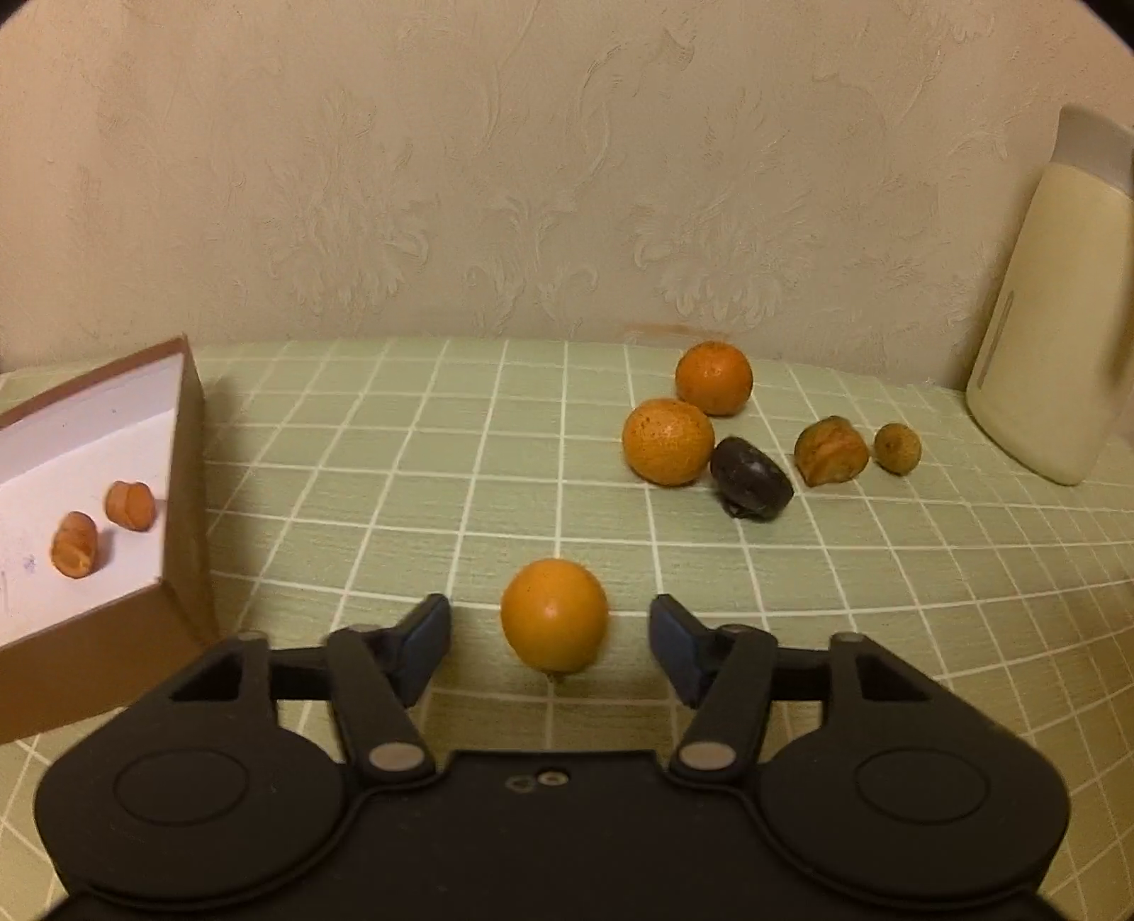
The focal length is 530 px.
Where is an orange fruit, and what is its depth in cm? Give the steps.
Pixel: (553, 606)
Edges: (536, 668), (571, 562)
Apparent size = sqrt((571 - 536)^2 + (668 - 562)^2) = 112 px
Real size ≈ 3.3 cm
Distance from the camera = focal length * real size / apparent size = 530 * 3.3 / 112 = 15.6 cm
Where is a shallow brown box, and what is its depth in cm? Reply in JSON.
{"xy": [155, 606], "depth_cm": 11.6}
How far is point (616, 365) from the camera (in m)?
0.316
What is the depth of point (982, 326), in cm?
32.6
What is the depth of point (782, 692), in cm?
8.9
